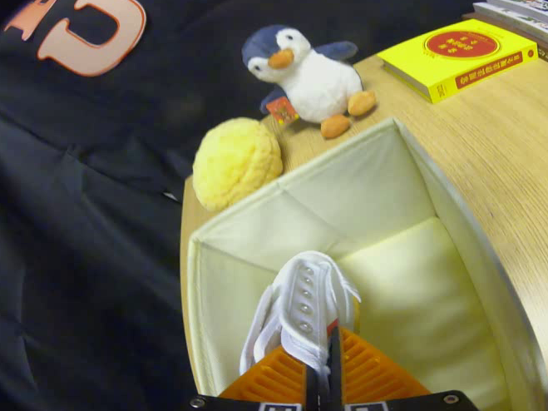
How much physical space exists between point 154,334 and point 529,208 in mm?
943

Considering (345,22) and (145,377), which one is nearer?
(345,22)

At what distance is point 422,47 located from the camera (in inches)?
13.57

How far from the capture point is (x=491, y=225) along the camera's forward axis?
212 millimetres

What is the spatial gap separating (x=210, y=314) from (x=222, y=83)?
2.037 feet

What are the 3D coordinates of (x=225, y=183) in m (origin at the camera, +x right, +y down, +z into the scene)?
(-0.072, -0.037, 0.397)

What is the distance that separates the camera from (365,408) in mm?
57

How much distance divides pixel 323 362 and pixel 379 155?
0.143 m

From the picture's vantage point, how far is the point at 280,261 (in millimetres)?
255

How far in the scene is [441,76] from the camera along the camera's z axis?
0.955 ft

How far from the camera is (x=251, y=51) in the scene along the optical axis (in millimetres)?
326

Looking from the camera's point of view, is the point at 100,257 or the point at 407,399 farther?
the point at 100,257

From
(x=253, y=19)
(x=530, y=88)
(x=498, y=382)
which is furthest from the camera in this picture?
(x=253, y=19)

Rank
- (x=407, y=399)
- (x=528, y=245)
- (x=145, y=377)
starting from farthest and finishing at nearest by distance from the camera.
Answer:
(x=145, y=377), (x=528, y=245), (x=407, y=399)

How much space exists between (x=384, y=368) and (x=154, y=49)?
733 mm

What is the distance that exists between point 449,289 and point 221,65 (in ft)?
2.178

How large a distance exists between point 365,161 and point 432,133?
216 millimetres

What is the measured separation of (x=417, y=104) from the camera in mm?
341

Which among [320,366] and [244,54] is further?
[244,54]

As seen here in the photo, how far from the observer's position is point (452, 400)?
0.049 meters

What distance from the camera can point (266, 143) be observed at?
398 mm

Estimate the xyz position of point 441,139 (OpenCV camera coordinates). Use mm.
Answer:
(210, -103, 294)

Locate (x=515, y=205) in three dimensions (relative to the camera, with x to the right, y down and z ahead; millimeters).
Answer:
(246, -5, 201)
